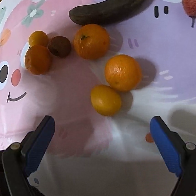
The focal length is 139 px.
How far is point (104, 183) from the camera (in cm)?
14.6
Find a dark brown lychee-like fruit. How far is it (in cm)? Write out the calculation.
Position in the image: (59, 46)
Endpoints: (56, 56), (64, 36)
Size in pixels = √((64 - 56)² + (56 - 36)²) = 22 px
True size ≈ 2.9 cm
Depth = focal length × true size / size in pixels = 139 × 2.9 / 22 = 18.3 cm
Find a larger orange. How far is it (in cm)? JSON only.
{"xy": [123, 72], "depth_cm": 13.2}
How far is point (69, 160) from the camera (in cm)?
16.8
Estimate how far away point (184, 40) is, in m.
0.15
